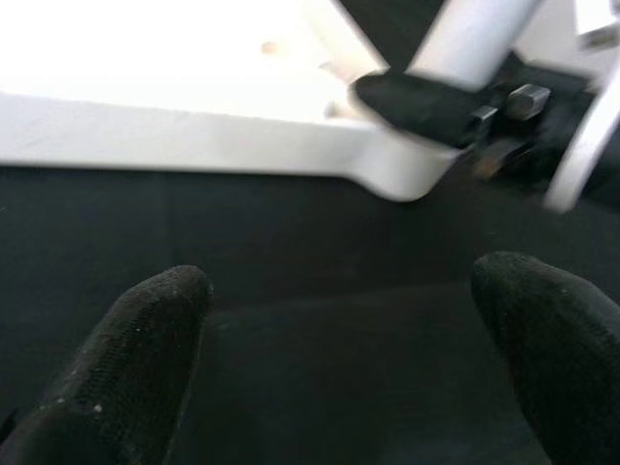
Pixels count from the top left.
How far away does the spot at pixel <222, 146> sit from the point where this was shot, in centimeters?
Close to 21.1 centimeters.

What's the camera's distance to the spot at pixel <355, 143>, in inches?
I'd estimate 9.5 inches.

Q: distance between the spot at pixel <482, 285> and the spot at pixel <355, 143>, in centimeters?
My estimate is 16.0 centimeters.

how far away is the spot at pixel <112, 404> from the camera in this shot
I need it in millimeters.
Roughly 61 millimeters.

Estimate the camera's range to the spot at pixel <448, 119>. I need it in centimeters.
Roughly 18.3 centimeters.

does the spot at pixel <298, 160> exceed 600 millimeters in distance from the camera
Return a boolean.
false

